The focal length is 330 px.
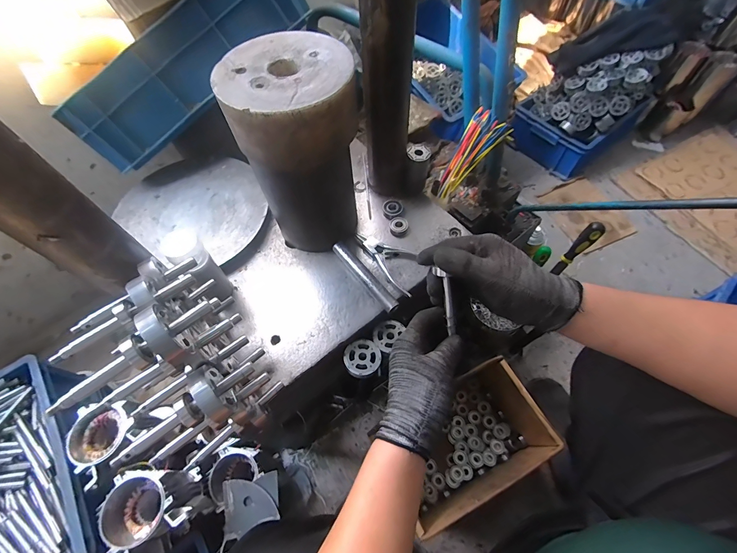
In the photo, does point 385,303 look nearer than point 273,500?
Yes

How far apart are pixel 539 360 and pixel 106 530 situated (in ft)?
3.056

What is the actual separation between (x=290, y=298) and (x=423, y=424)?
273mm

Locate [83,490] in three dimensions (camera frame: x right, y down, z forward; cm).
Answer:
(-46.1, 34.6, 52.8)

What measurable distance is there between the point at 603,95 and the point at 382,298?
3.398 feet

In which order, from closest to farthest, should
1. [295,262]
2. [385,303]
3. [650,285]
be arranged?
[385,303]
[295,262]
[650,285]

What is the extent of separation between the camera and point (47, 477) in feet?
1.753

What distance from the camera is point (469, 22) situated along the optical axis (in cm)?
48.3

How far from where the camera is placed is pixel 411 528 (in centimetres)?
29.9

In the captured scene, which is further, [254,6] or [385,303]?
[254,6]

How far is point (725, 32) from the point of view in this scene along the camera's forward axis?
43.74 inches

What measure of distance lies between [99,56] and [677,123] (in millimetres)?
1691

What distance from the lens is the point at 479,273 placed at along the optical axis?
333 millimetres

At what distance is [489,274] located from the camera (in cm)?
33.2

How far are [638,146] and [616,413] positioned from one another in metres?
1.223

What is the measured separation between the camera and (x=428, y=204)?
567mm

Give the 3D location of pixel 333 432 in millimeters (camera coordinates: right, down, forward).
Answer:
(-86, 381, 801)

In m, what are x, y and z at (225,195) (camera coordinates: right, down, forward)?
(-0.251, -0.142, 0.573)

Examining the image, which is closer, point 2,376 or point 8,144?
point 8,144

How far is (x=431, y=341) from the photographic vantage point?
379 mm

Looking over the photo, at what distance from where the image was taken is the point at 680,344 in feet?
1.017

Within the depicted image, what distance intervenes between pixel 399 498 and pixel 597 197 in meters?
1.205

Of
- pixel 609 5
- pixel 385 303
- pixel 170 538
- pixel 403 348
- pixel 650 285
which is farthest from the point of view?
pixel 609 5
